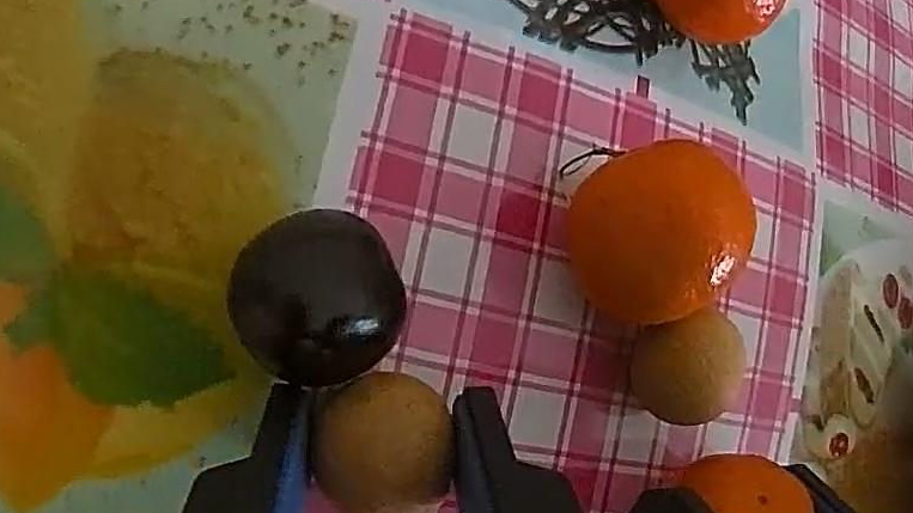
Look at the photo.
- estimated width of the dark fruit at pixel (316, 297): 0.027 metres
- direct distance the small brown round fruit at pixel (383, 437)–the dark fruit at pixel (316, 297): 0.024 metres
